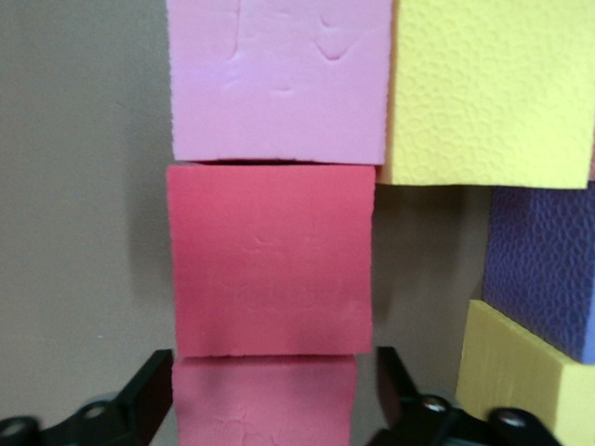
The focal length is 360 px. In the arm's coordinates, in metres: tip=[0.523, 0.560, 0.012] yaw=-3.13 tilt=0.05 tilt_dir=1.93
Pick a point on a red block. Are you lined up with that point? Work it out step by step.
Red block: pixel (270, 269)
Where the gripper would land: (275, 355)
Gap right in the image: about 0.002 m
Gap up in the image: about 0.055 m
Image right, in the arm's axes = (cos(yaw), sin(yaw)) = (cos(-3.13), sin(-3.13)) = (-1.000, -0.012)
Image up, in the arm's axes = (-sin(yaw), cos(yaw)) = (0.012, -1.000)
Move = gap right * image right + gap up * image up = 0.002 * (-1.000, -0.012) + 0.055 * (0.012, -1.000) = (-0.001, -0.055) m
Goal = tip + move = (0.523, 0.560) + (-0.001, -0.055) = (0.522, 0.505) m
Distance to move = sqrt((-0.001)^2 + (-0.055)^2) = 0.055 m
Lined up (within 0.02 m)? 0.055 >= 0.02, so no
